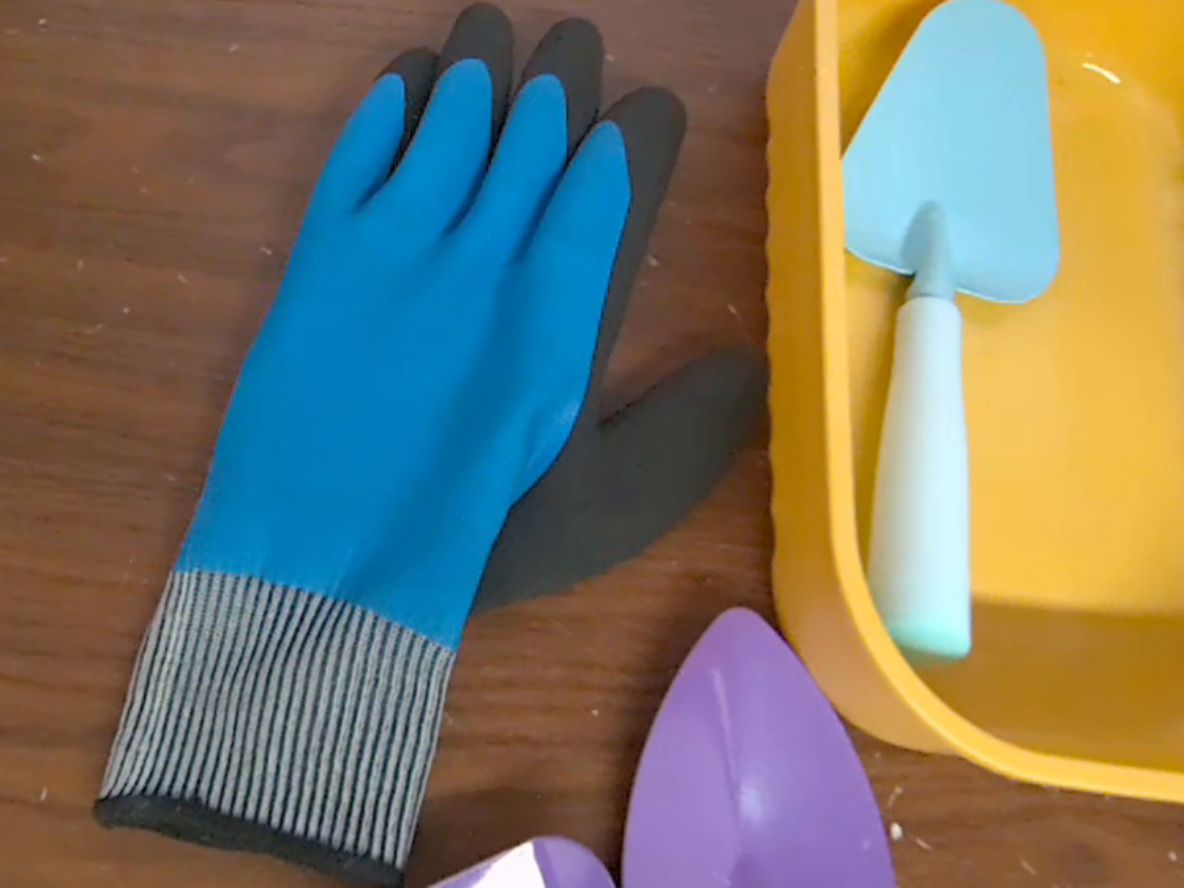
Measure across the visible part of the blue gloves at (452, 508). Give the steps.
True size ≈ 21.6 cm
Edges: (308, 866), (618, 100)
Apparent size = √((618 - 308)² + (866 - 100)²) = 826 px
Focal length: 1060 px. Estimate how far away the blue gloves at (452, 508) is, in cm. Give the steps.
Depth = focal length · true size / apparent size = 1060 · 21.6 / 826 = 27.7 cm
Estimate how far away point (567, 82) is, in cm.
32.0
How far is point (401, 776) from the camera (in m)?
0.263
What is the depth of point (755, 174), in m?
0.347
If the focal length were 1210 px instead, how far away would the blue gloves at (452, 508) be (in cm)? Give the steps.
Depth = focal length · true size / apparent size = 1210 · 21.6 / 826 = 31.6 cm
